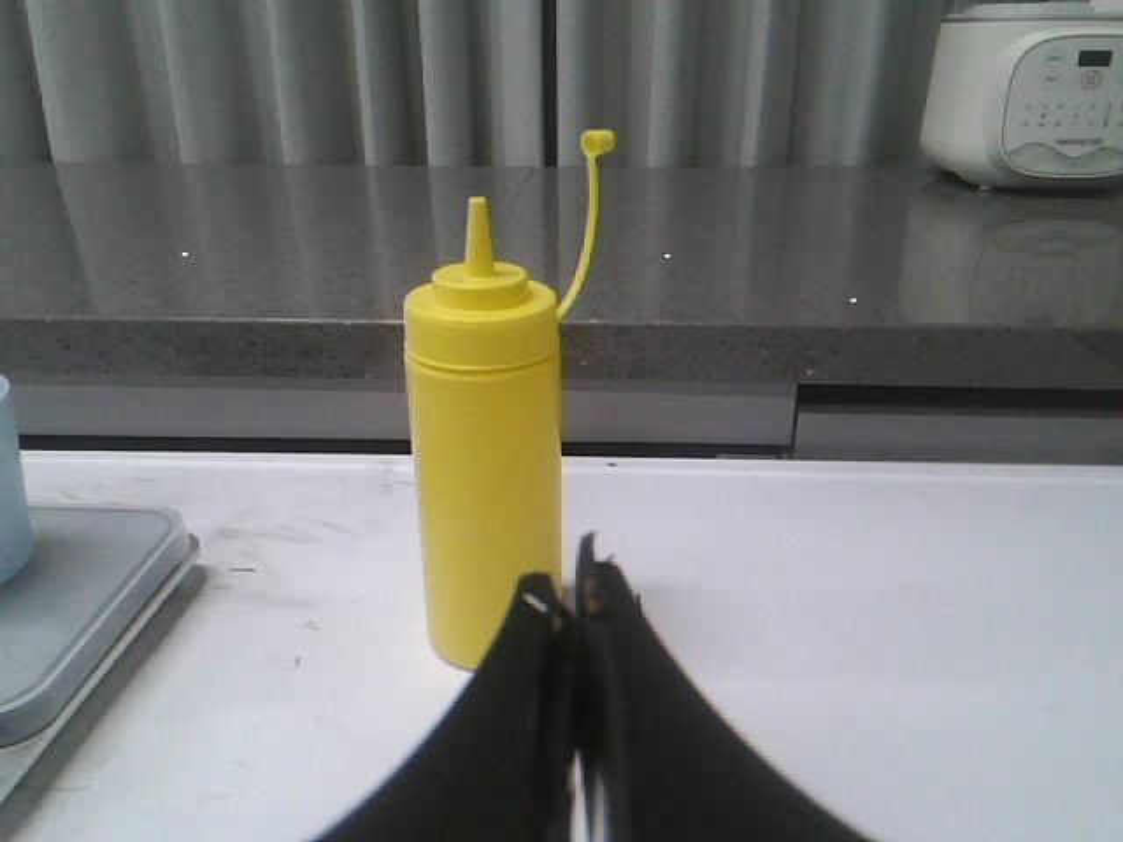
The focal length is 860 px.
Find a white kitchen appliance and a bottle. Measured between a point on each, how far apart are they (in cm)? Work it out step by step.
White kitchen appliance: at (1027, 88), depth ≈ 77.6 cm
Bottle: at (485, 448), depth ≈ 32.6 cm
Offset across the image ≈ 53.6 cm
Depth offset = 77.6 − 32.6 = 45.0 cm
Distance = √(offset across the image² + depth offset²) = √(53.6² + 45.0²) = 70.0 cm
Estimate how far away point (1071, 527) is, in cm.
48.2
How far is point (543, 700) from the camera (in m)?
0.08
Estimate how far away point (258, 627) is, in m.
0.41
